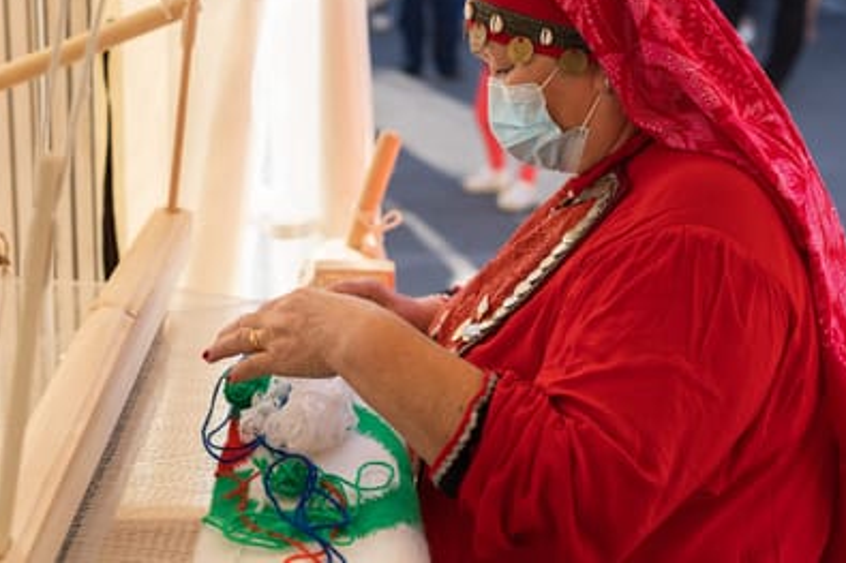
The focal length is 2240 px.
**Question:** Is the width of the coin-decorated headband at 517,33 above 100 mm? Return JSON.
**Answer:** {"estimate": false}

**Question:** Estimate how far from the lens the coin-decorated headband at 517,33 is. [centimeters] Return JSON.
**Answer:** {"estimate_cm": 218.6}

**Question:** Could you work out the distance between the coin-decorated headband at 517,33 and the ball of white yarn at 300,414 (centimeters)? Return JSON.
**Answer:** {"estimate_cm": 42.5}

